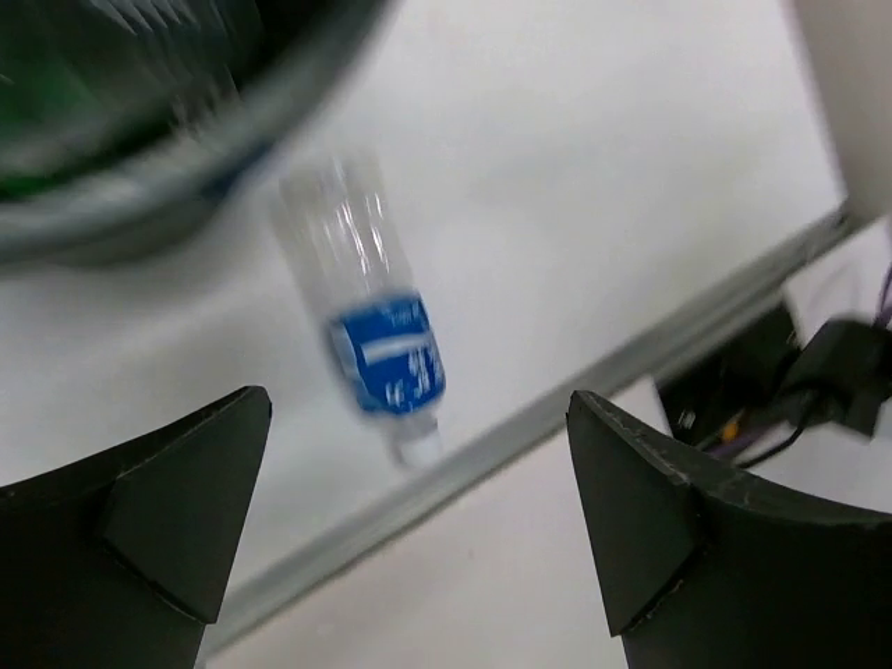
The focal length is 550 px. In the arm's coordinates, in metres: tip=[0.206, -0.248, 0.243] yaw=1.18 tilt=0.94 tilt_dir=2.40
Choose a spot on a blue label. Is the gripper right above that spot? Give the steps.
Blue label: pixel (385, 347)
Going straight down, the gripper lands at: (282, 358)
Error right in the picture ≈ 0.052 m
Error up in the picture ≈ 0.007 m
Picture right, in the arm's axes = (cos(yaw), sin(yaw)) = (cos(1.18), sin(1.18)) = (0.381, 0.925)
Picture up, in the arm's axes = (-sin(yaw), cos(yaw)) = (-0.925, 0.381)
Move = error right × picture right + error up × picture up = 0.052 × (0.381, 0.925) + 0.007 × (-0.925, 0.381) = (0.013, 0.051) m
New position = tip + move = (0.206, -0.248) + (0.013, 0.051) = (0.219, -0.197) m
Distance to move = √(0.013² + 0.051²) = 0.053 m
Lined up (within 0.02 m)? 0.053 ≥ 0.02, so no
